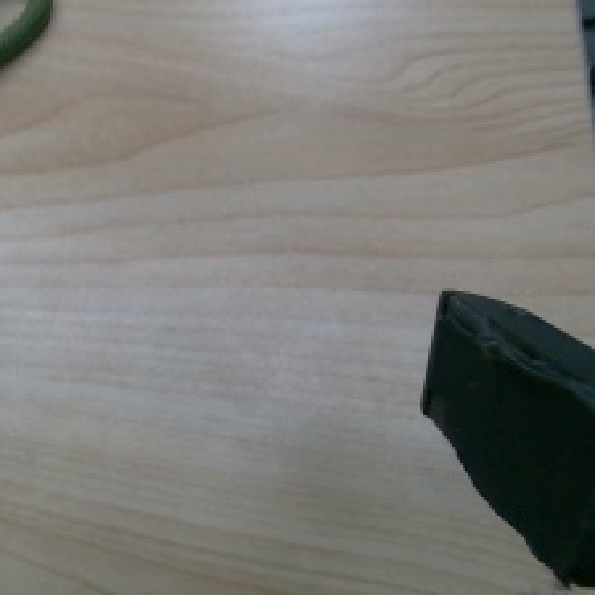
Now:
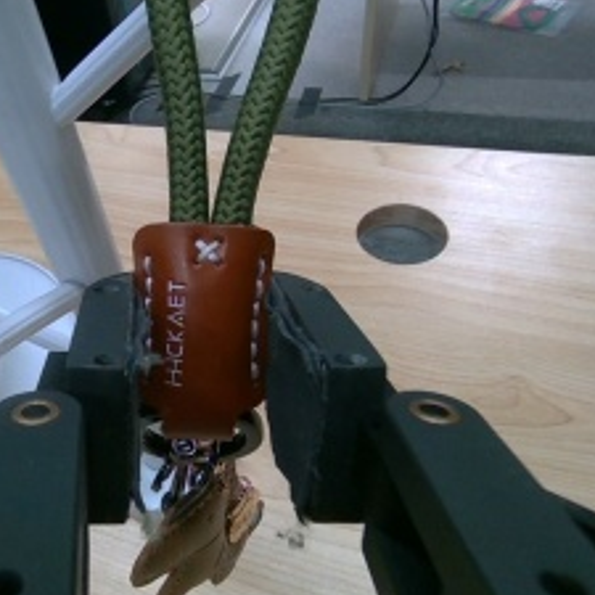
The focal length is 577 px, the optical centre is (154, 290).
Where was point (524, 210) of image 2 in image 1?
out of view
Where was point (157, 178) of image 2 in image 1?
out of view
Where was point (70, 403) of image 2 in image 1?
on the gripper
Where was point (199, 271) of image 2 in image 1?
moved
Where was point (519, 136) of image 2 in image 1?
out of view
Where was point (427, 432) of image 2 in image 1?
on the gripper
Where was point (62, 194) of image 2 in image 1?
out of view
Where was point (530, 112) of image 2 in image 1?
out of view
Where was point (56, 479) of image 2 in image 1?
on the gripper
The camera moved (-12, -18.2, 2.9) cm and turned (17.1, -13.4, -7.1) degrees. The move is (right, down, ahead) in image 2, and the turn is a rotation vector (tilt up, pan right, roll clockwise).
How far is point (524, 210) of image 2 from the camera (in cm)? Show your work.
In image 1: out of view, so can't triangulate
Depth ≈ 32.5 cm
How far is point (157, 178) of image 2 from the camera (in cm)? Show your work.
In image 1: out of view, so can't triangulate
Depth ≈ 40.8 cm
